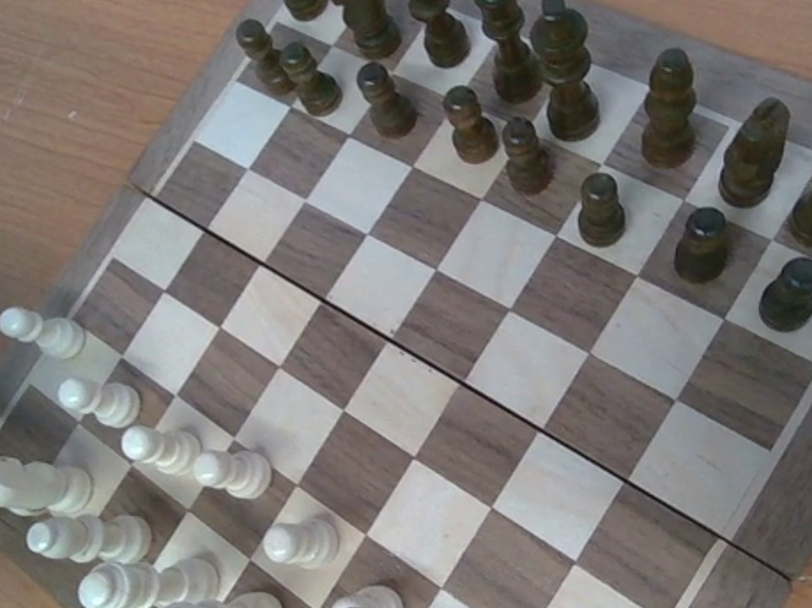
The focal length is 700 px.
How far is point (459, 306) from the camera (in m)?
0.234
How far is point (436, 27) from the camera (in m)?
0.244
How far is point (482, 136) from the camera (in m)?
0.236
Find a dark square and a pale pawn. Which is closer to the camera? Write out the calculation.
Dark square: at (747, 384), depth: about 20.7 cm
Pale pawn: at (59, 338), depth: about 26.0 cm
Depths: 20.7 < 26.0
Answer: dark square
